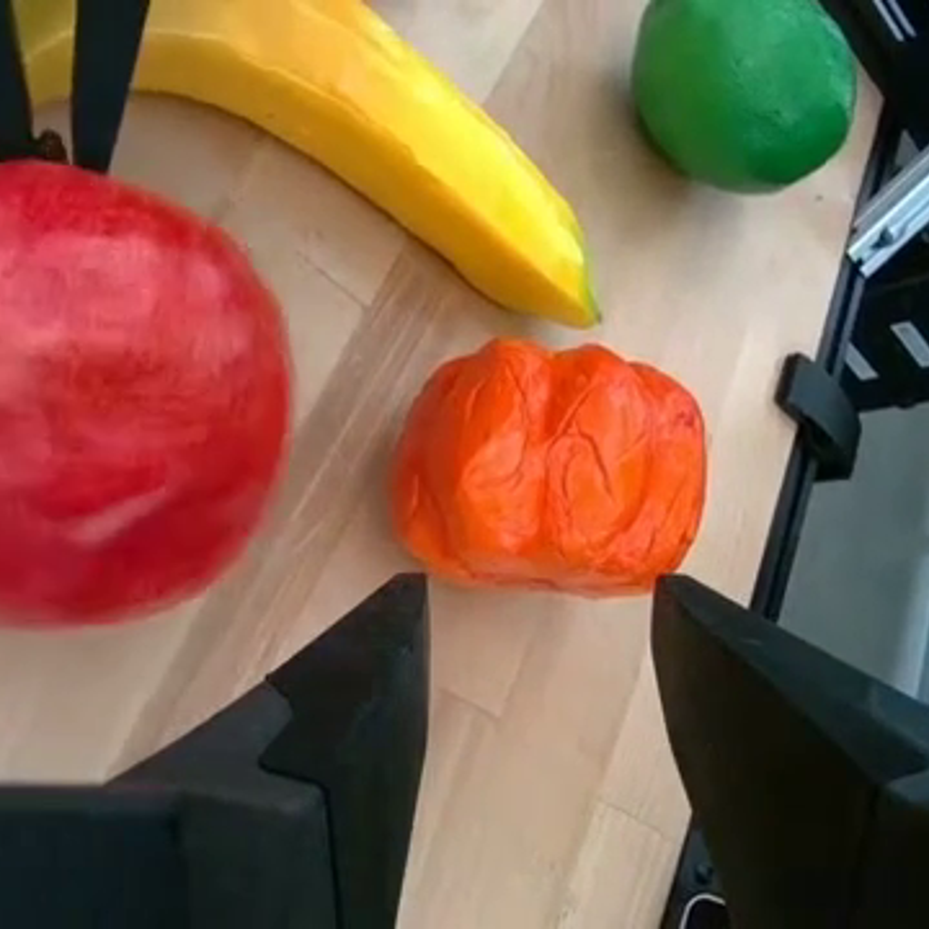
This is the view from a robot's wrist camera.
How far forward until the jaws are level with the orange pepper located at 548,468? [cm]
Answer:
The orange pepper located at 548,468 lies ahead of the gripper tips, along the gripper axis, by 7.0cm.
